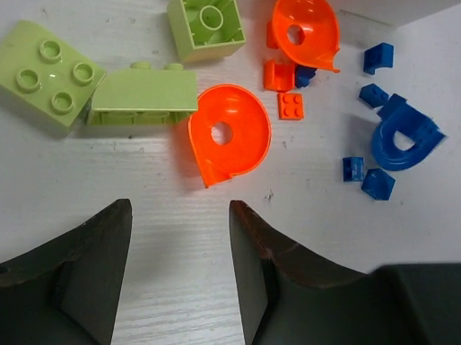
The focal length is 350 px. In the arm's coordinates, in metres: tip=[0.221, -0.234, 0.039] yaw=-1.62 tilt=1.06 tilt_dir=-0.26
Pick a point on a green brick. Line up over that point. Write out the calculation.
Green brick: pixel (33, 64)
Where the gripper would land: (162, 208)
Error right in the picture ~ -0.063 m
Error up in the picture ~ 0.060 m
Picture right, in the arm's axes = (cos(yaw), sin(yaw)) = (cos(-1.62), sin(-1.62)) = (-0.049, -0.999)
Picture up, in the arm's axes = (-sin(yaw), cos(yaw)) = (0.999, -0.049)
Move = error right * picture right + error up * picture up = -0.063 * (-0.049, -0.999) + 0.060 * (0.999, -0.049) = (0.063, 0.060) m
New position = tip + move = (0.221, -0.234) + (0.063, 0.060) = (0.284, -0.174) m
Distance to move = sqrt(0.063**2 + 0.060**2) = 0.087 m
Lined up already (within 0.02 m)? 0.087 >= 0.02, so no
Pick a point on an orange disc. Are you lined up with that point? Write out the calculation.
Orange disc: pixel (230, 105)
Where the gripper would land: (162, 208)
Error right in the picture ~ 0.032 m
Error up in the picture ~ 0.055 m
Picture right, in the arm's axes = (cos(yaw), sin(yaw)) = (cos(-1.62), sin(-1.62)) = (-0.049, -0.999)
Picture up, in the arm's axes = (-sin(yaw), cos(yaw)) = (0.999, -0.049)
Move = error right * picture right + error up * picture up = 0.032 * (-0.049, -0.999) + 0.055 * (0.999, -0.049) = (0.053, -0.035) m
New position = tip + move = (0.221, -0.234) + (0.053, -0.035) = (0.274, -0.269) m
Distance to move = sqrt(0.053**2 + (-0.035)**2) = 0.064 m
Lined up (within 0.02 m)? 0.064 >= 0.02, so no
